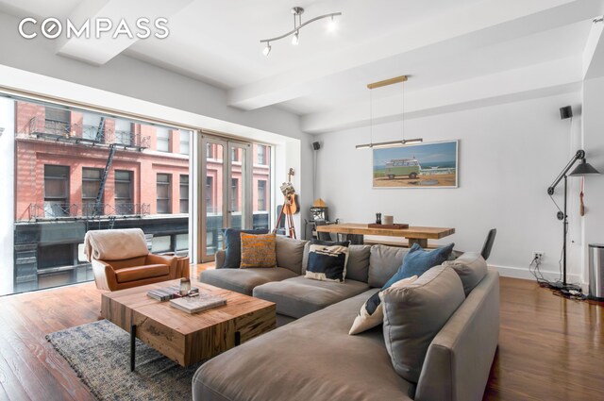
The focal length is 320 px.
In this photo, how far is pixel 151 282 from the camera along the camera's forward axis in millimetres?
3623

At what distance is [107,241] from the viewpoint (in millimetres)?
3771

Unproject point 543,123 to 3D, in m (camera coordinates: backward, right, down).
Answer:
(-4.64, 3.50, -1.12)

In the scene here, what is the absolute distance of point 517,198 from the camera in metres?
4.83

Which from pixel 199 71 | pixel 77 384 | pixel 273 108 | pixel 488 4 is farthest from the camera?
pixel 273 108

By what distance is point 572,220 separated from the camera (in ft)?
14.6

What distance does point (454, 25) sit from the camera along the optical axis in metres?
3.06

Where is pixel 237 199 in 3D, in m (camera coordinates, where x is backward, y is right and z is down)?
(-6.52, -1.32, -0.02)

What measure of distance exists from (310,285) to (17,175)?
12.9ft

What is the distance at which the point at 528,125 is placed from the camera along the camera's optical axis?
187 inches

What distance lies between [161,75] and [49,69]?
4.11 feet

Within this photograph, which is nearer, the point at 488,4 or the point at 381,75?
the point at 488,4

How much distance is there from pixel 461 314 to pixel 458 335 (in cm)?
25

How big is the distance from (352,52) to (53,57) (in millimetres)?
3285

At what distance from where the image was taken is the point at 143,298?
8.26 feet

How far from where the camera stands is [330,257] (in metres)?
3.06

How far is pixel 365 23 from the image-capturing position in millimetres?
3240

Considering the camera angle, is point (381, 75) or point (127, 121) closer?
point (381, 75)

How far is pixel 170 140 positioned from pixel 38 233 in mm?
2391

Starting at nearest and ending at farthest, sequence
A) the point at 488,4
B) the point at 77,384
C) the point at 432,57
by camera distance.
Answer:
the point at 77,384
the point at 488,4
the point at 432,57

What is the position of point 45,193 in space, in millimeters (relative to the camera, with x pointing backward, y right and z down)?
(-4188, -3360, -87)

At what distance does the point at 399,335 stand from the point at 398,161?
5008 millimetres

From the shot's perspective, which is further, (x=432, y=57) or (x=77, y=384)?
(x=432, y=57)
